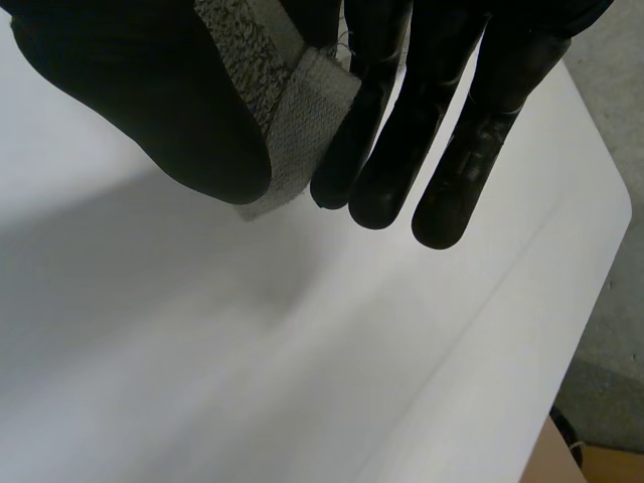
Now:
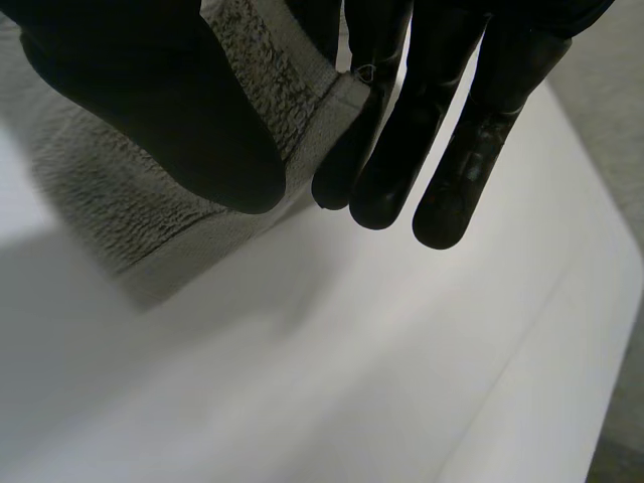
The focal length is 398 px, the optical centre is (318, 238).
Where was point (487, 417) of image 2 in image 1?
[486, 316]
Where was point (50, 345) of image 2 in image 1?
[169, 237]
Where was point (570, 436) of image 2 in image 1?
[553, 338]
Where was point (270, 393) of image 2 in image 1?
[320, 283]
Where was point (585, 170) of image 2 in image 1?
[579, 115]
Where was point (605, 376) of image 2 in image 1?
[587, 295]
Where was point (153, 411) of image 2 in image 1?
[240, 288]
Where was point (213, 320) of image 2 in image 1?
[276, 226]
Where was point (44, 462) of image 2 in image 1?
[176, 315]
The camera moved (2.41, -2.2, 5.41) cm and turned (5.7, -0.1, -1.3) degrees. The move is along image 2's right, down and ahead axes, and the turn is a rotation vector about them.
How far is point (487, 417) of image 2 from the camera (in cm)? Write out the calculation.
Match in image 1: (486, 316)
Lens distortion: small
Corrected for the turn = (486, 316) rotated by (-5.7, 0.1, 1.3) degrees = (489, 362)
Disparity in y = 362 - 417 = -55 px
Pixels from centre = 362 - 238 = 124 px
Depth = (focal length × move down - pixels from centre × move ahead) / disparity = (398 × (-2.2) - 124 × 5.41) / (-55) = (-875.6 - 670.84) / (-55) = -1546.44 / (-55) = 28.1 cm
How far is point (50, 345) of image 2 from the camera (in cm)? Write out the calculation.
Match in image 1: (169, 237)
Lens distortion: small
Corrected for the turn = (169, 237) rotated by (-5.7, 0.1, 1.3) degrees = (169, 273)
Disparity in x = 169 - 50 = 119 px
Pixels from centre = 169 - 318 = -149 px
Depth = (focal length × move right - pixels from centre × move ahead) / disparity = (398 × 2.41 - (-149) × 5.41) / 119 = (959.18 - (-806.09)) / 119 = 1765.27 / 119 = 14.8 cm
